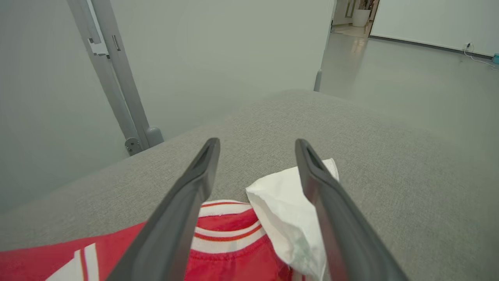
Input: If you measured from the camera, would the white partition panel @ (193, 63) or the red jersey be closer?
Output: red jersey
